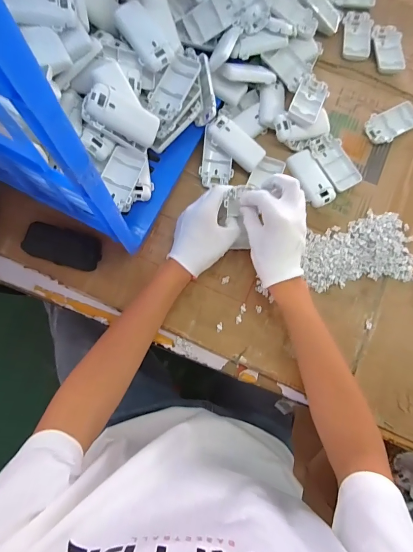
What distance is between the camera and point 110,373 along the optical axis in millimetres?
423

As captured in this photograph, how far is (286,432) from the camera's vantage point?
2.069 feet

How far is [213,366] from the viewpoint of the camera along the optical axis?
0.489 m

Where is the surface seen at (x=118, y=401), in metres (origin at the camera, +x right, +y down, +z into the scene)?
(-0.113, 0.161, 0.431)

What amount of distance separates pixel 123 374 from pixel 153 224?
0.222m

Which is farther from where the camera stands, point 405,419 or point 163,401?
point 163,401

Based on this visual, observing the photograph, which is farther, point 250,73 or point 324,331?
point 250,73

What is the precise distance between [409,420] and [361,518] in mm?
213

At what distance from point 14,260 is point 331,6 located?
2.173 feet

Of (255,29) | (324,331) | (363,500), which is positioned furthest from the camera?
(255,29)

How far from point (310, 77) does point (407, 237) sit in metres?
0.294

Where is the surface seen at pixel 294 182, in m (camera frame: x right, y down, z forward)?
(0.112, -0.118, 0.425)

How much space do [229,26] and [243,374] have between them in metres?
0.528

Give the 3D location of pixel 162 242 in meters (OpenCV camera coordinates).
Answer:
(-0.066, -0.051, 0.511)

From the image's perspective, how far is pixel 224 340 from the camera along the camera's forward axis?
1.604ft

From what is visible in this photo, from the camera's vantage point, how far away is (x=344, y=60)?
579 mm

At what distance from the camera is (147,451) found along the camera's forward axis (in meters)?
0.402

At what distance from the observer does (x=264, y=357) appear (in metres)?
0.487

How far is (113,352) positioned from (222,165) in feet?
1.052

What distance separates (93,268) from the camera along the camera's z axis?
1.638ft

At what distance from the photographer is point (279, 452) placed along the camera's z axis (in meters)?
0.562

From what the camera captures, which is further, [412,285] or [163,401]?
[163,401]

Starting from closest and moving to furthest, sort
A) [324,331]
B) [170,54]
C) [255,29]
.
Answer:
[324,331] → [170,54] → [255,29]
